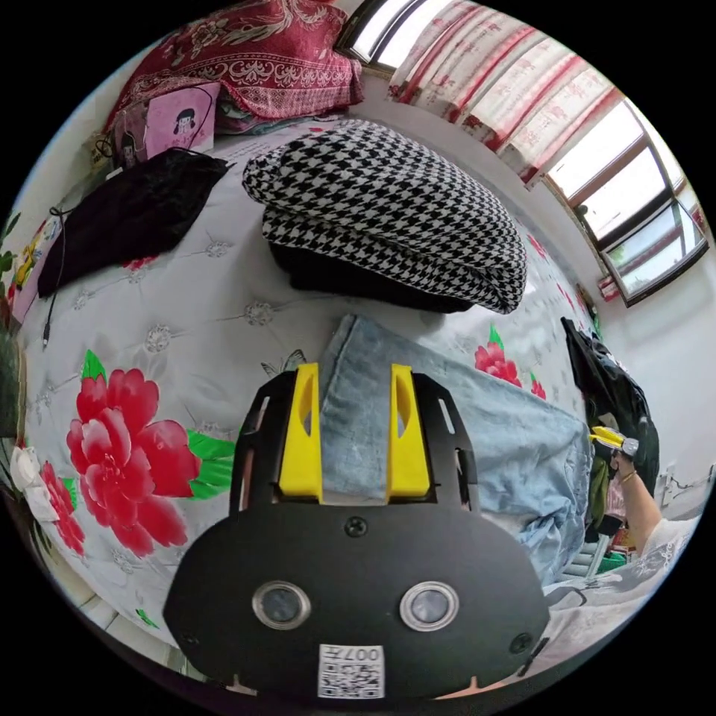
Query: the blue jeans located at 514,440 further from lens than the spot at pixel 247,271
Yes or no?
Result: Yes.
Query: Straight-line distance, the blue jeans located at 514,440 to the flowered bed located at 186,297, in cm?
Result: Roughly 51.2 cm.
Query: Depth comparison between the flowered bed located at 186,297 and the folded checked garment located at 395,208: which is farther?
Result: The flowered bed.
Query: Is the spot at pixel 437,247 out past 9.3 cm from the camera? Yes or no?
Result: Yes.
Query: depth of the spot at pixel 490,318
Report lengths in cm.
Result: Roughly 36.0 cm.
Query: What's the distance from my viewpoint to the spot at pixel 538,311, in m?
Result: Roughly 0.500 m.
